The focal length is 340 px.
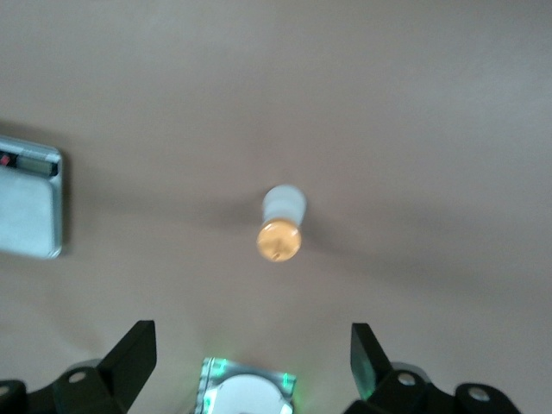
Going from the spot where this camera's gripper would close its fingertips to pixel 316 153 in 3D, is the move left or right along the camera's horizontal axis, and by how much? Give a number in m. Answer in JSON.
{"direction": "right", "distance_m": 0.073}

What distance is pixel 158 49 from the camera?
50.4 cm

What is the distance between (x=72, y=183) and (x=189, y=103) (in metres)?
0.256

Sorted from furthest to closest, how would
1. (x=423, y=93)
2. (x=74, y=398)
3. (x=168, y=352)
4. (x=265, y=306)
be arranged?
1. (x=168, y=352)
2. (x=265, y=306)
3. (x=423, y=93)
4. (x=74, y=398)

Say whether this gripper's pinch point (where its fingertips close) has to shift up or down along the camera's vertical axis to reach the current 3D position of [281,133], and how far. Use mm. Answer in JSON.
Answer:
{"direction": "up", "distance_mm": 179}

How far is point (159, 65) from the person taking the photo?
1.675 feet

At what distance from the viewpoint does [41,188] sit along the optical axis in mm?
550

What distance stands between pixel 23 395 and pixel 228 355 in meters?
0.625

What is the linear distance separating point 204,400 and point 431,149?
66.2 centimetres

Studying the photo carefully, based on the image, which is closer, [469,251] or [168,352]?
[469,251]

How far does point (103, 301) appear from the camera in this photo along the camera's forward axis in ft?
2.149

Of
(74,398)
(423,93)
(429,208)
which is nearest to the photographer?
(74,398)

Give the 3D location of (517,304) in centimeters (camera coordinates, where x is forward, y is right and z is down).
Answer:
(60.0, 43.4, 17.4)

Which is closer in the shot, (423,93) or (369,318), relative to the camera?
(423,93)

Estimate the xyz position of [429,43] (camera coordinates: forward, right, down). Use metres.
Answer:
(0.478, 0.220, -0.238)

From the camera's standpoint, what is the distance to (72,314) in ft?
2.195

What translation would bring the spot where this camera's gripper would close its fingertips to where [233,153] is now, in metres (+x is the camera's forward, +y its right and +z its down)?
(0.382, -0.062, -0.150)

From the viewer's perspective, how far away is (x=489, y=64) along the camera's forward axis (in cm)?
48.2

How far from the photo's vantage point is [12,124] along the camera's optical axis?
555mm

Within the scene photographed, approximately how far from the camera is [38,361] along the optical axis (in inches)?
28.11

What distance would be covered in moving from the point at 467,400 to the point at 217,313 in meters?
0.599

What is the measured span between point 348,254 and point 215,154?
0.287 metres

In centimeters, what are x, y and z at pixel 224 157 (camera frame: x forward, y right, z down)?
(55.0, -8.8, -8.4)

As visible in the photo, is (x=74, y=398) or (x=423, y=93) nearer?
(x=74, y=398)

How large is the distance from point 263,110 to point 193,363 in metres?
0.527

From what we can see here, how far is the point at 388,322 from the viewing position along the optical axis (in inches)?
24.76

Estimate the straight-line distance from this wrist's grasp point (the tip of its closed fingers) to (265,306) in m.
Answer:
0.489
